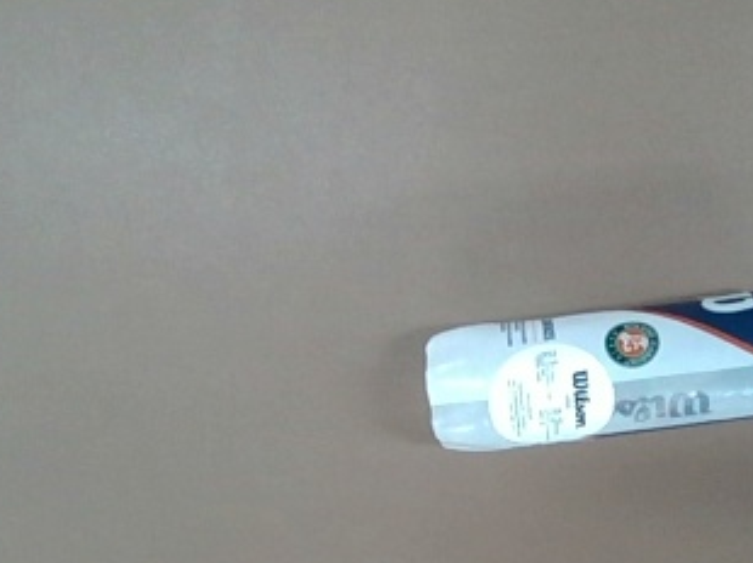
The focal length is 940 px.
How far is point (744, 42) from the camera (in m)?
0.56
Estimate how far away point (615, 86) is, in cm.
56.8
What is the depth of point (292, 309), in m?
0.59
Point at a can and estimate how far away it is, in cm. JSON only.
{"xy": [715, 357], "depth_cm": 52.5}
